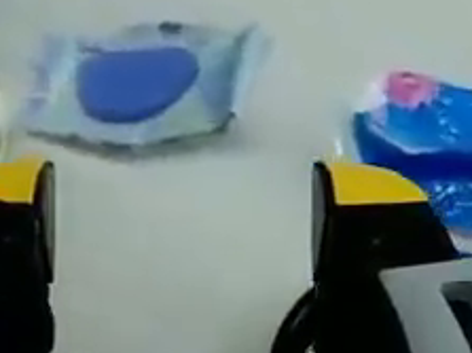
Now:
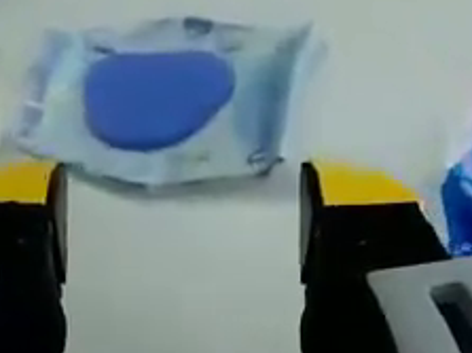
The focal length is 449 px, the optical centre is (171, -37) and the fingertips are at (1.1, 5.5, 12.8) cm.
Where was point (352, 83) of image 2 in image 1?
[291, 64]
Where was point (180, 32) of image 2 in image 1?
[156, 33]
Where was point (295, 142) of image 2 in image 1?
[246, 105]
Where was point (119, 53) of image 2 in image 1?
[106, 52]
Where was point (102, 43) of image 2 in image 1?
[92, 44]
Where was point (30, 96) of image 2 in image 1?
[34, 87]
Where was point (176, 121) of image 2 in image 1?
[156, 98]
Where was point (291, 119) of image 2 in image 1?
[241, 89]
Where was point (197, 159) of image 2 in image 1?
[172, 123]
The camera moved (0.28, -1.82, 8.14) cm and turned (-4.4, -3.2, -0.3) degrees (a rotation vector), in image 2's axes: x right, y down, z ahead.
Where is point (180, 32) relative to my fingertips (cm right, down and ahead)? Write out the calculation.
Match in image 1: (156, 33)
Lens distortion: small
With the camera's turn undone = (156, 33) rotated by (4.4, 3.2, 0.3) degrees = (181, -2)
Parallax in y = -2 - 32 = -34 px
Pixels from centre = -2 - (-37) = 35 px
Depth = (focal length × move down - pixels from centre × move ahead) / parallax = (449 × (-1.82) - 35 × 8.14) / (-34) = (-817.18 - 284.9) / (-34) = -1102.08 / (-34) = 32.4 cm
Right of the camera = (x - centre x) × depth / focal length = (180 - 171) × 32.4 / 449 = 0.6 cm
Down from the camera = (y - centre y) × depth / focal length = (32 - (-37)) × 32.4 / 449 = 5.0 cm
Offset = (right, down, depth) - fingertips = (0.6, 5.0, 32.4) - (1.1, 5.5, 12.8) = (-0.5, -0.5, 19.6) cm
Is that point where the fingertips would close? no
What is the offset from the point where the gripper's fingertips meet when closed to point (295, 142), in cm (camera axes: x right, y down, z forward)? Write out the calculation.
Match in image 1: (246, 105)
Lens distortion: too large to triangulate
Depth by eye ≈ 22.6 cm
Right of the camera ≈ 6.8 cm
Down from the camera ≈ 9.9 cm
Offset = (right, down, depth) - fingertips = (6.8, 9.9, 22.6) - (1.1, 5.5, 12.8) = (5.7, 4.4, 9.8) cm
Is that point where the fingertips would close? no
